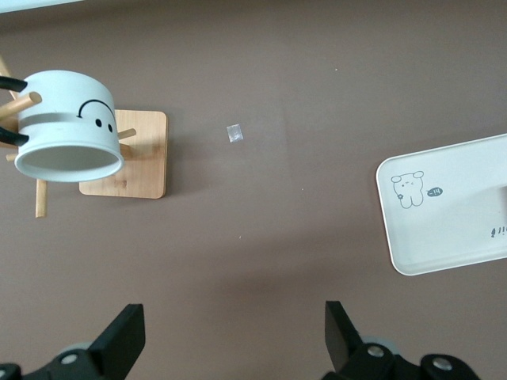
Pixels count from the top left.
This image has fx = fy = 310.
Query: How far off are the gripper fingertips from the small pale scrap at (233, 130), in cm? Use a full sentence.
Result: The straight-line distance between the gripper tips and the small pale scrap at (233, 130) is 43.8 centimetres.
